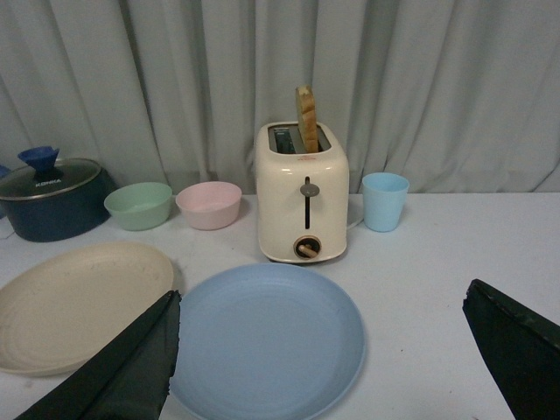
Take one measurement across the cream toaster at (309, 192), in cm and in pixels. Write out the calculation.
Physical span ≈ 12.5 cm
Edges: (256, 192), (347, 192)
Span in pixels = 347 − 256 = 91 px
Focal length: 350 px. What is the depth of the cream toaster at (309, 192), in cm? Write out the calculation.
Depth = focal length × physical span / span in pixels = 350 × 12.5 / 91 = 48.1 cm
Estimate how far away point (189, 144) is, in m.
0.651
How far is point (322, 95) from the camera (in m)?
0.584
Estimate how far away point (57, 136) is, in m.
0.641
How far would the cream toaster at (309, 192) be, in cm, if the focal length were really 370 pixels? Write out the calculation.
Depth = focal length × physical span / span in pixels = 370 × 12.5 / 91 = 50.8 cm
